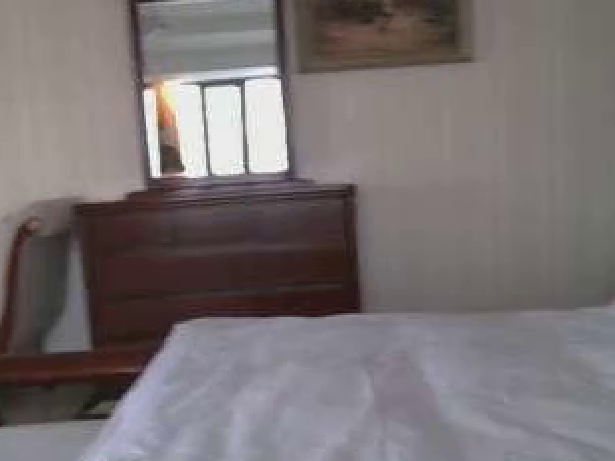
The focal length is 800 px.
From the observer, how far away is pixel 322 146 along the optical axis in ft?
12.27

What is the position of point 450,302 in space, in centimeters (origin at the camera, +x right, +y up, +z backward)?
(67.7, -34.8, -382.4)

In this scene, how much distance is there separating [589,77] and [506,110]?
15.96 inches

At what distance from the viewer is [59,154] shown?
145.23 inches

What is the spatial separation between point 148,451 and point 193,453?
0.231 ft

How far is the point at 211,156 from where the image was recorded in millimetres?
3694

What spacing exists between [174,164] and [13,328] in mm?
1088

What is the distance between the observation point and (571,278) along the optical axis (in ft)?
12.60

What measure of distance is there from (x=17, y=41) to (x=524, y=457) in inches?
130.77

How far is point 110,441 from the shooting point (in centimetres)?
113.5

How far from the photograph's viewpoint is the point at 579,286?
12.614 ft

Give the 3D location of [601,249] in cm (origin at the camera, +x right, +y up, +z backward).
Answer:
(139.4, -9.6, -383.6)

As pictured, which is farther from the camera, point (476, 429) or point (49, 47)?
point (49, 47)

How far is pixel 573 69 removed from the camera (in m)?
3.77

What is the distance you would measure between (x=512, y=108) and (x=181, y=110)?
1522mm

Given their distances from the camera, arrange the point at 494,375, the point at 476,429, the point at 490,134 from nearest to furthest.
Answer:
1. the point at 476,429
2. the point at 494,375
3. the point at 490,134

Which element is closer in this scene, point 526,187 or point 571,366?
point 571,366

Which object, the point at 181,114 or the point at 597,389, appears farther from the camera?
the point at 181,114

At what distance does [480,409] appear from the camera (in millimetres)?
1122

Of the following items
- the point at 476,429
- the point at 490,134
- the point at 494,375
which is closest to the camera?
the point at 476,429

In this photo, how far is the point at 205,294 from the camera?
3.29 meters

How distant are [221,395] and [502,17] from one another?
2923 mm

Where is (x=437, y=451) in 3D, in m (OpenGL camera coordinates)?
(0.159, -0.272, -0.963)
